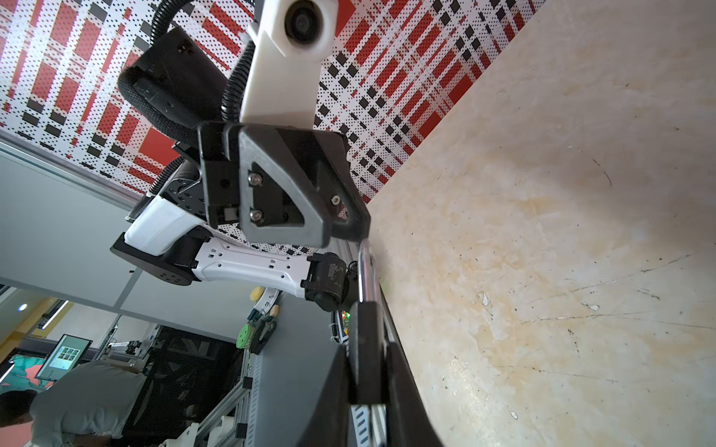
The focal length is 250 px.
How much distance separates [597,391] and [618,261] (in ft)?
0.425

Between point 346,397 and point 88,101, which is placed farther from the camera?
point 88,101

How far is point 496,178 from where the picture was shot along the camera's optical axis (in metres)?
0.442

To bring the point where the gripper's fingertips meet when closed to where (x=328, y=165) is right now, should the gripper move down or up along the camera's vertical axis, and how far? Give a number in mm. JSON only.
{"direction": "up", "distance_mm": 80}

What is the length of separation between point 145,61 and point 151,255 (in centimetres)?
31.7

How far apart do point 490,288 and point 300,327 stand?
1.680ft

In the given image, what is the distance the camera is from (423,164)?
618mm

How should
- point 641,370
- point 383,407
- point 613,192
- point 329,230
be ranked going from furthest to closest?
point 613,192 > point 641,370 > point 329,230 > point 383,407

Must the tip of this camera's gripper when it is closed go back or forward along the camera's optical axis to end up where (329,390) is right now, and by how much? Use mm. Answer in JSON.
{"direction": "back", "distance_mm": 22}

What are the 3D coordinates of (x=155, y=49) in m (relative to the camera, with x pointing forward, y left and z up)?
(0.169, 0.141, 0.107)

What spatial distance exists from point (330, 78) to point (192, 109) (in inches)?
18.81

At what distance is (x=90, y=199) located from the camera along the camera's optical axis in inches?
23.98

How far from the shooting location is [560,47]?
1.543ft

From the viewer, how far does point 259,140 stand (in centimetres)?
13.8

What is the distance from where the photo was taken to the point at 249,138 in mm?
137

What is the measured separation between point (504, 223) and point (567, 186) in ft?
0.302

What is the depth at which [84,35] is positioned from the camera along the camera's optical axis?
469mm

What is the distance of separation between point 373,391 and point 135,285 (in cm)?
99.6

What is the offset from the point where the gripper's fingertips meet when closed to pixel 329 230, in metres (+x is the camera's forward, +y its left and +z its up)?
(0.020, 0.014, 0.045)

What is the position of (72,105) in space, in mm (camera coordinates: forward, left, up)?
(515, 599, 218)

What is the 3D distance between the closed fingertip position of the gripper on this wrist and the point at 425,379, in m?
0.342

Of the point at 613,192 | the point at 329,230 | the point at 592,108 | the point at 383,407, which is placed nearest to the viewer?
the point at 383,407

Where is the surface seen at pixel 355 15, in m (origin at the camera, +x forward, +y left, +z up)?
(0.550, 0.017, 0.419)

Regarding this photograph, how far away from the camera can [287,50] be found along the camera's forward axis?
5.28 inches

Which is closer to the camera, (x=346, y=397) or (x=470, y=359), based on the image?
(x=346, y=397)

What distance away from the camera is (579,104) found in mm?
392

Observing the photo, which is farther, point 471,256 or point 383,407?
point 471,256
